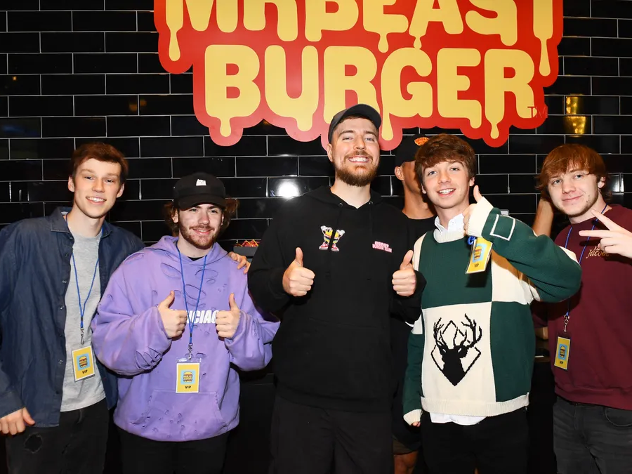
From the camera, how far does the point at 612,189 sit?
3120 mm

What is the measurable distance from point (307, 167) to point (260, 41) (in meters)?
0.75

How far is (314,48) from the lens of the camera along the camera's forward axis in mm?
2995

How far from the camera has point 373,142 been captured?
1961 mm

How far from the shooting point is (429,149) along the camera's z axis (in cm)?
192

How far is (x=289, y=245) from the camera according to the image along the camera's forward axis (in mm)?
1935

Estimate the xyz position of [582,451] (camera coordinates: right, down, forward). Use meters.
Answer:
(0.97, 0.78, 1.84)

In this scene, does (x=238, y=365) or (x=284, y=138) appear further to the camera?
(x=284, y=138)

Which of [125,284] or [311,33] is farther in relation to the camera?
[311,33]

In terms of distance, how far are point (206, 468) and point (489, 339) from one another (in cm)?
114

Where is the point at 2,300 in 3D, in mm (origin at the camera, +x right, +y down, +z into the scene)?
(-1173, 240, 2061)

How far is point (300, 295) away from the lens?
1.75 m

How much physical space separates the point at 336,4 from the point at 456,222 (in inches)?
69.1

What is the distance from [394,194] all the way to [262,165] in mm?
791

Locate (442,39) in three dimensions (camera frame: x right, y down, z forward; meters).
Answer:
(0.74, -1.16, 3.02)

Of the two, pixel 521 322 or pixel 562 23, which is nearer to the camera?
pixel 521 322

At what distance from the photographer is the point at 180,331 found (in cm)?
192

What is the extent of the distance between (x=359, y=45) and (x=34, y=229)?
1930 millimetres

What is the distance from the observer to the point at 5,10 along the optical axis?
121 inches

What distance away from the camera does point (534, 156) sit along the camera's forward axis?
3078 mm

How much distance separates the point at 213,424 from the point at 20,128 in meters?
2.14
